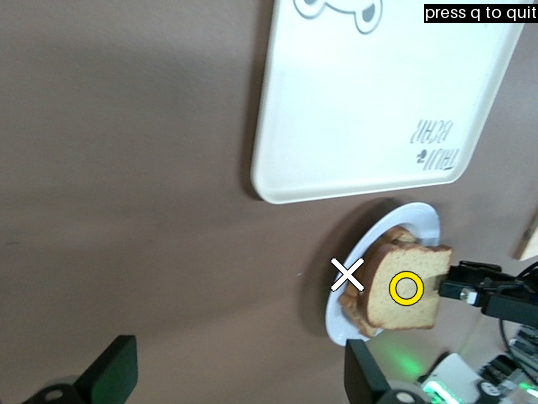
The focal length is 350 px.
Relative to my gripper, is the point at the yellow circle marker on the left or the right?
Right.
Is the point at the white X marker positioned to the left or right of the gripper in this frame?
Right.
